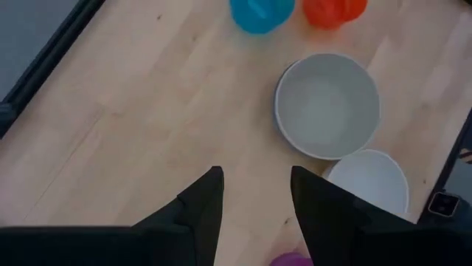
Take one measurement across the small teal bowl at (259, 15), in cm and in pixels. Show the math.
True span ≈ 10.5 cm
Opposite edges: (232, 16), (289, 16)
Span in the image = 289 − 232 = 57 px
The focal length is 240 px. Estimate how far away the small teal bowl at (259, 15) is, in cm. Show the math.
Distance = focal length × true span ÷ span in the image = 240 × 10.5 ÷ 57 = 44.2 cm
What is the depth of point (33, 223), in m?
0.370
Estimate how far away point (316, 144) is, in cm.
42.4
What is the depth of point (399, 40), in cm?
49.6
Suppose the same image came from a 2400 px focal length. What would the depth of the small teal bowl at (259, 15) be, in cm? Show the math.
Distance = focal length × true span ÷ span in the image = 2400 × 10.5 ÷ 57 = 442.1 cm
